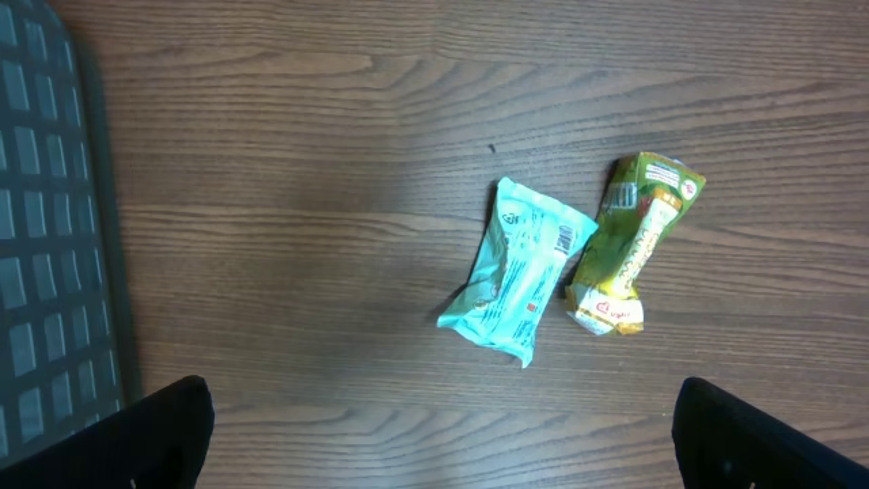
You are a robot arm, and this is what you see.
fingertips to the barcode at x=565, y=231: 10.2 inches.
